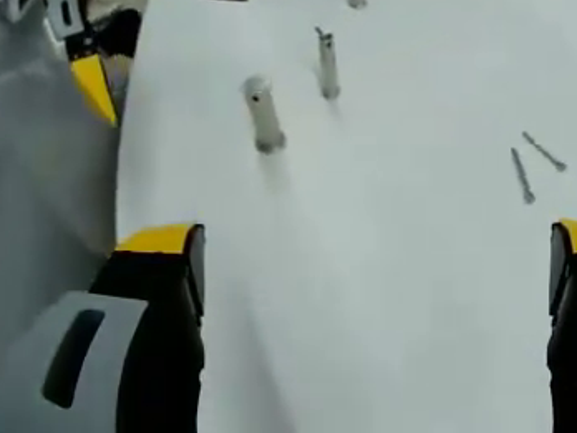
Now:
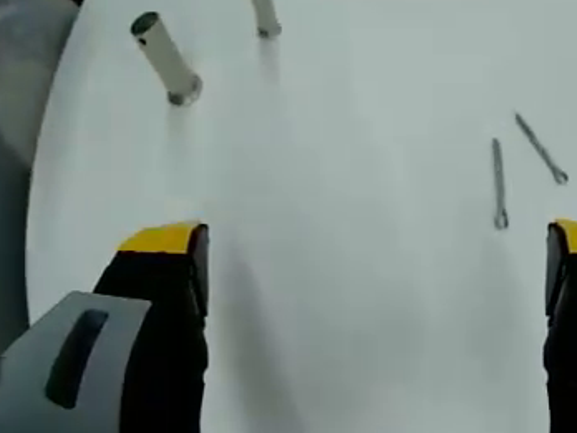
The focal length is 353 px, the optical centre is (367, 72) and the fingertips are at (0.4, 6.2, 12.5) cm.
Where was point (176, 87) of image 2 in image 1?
[268, 137]
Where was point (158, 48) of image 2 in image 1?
[265, 105]
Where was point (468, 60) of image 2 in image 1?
[483, 100]
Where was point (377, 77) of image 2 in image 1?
[422, 118]
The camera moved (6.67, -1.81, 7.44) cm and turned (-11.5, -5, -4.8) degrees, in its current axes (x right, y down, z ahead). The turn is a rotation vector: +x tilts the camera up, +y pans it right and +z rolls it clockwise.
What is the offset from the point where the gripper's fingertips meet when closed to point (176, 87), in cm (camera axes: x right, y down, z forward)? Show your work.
Same point in image 1: (268, 137)
Lens distortion: too large to triangulate
Estimated depth ≈ 19.8 cm
Right of the camera ≈ -11.9 cm
Down from the camera ≈ 0.9 cm
From the fingertips = (right, down, depth) - fingertips = (-11.9, 0.9, 19.8) - (0.4, 6.2, 12.5) = (-12.3, -5.3, 7.3) cm
Between the fingers? no
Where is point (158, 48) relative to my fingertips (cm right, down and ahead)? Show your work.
Same point in image 1: (265, 105)
Lens distortion: too large to triangulate
Estimated depth ≈ 17.2 cm
Right of the camera ≈ -11.7 cm
Down from the camera ≈ -1.3 cm
From the fingertips = (right, down, depth) - fingertips = (-11.7, -1.3, 17.2) - (0.4, 6.2, 12.5) = (-12.1, -7.5, 4.7) cm
Between the fingers? no
